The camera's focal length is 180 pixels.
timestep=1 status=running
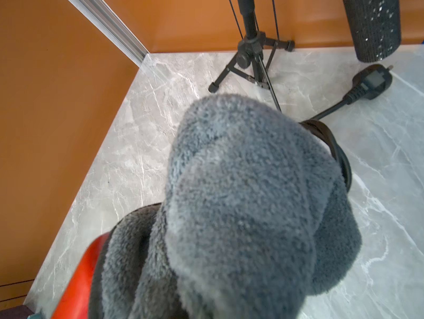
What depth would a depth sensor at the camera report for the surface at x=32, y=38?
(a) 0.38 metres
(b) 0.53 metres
a
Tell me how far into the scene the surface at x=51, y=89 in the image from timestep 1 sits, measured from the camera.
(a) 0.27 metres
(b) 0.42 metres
b
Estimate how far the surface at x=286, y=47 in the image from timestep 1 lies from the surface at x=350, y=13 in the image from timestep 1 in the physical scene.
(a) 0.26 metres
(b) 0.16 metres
b
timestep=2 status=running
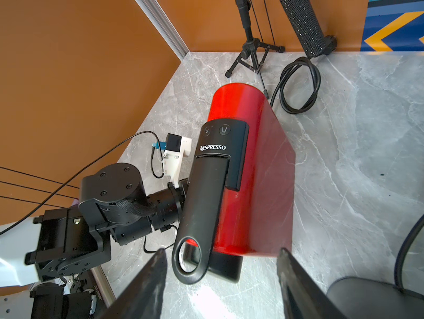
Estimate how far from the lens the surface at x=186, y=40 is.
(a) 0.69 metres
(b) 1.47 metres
a
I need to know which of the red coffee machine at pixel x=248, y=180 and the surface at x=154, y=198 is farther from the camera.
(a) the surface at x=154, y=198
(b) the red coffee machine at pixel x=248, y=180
a
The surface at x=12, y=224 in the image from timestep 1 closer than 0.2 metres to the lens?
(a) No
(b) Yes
a
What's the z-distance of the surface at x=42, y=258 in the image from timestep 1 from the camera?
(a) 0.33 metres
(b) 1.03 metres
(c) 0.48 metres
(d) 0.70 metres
c
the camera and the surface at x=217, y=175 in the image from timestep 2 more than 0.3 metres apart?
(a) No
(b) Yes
a
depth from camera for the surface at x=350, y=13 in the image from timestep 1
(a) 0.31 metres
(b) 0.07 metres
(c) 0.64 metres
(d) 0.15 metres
d
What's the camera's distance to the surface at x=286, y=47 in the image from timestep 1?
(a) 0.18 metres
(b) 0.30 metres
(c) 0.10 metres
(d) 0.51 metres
b
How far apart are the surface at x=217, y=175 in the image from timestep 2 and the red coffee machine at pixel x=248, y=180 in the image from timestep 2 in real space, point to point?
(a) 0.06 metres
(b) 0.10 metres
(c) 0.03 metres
c
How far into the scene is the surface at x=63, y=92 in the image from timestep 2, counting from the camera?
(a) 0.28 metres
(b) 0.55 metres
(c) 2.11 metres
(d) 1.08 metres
b
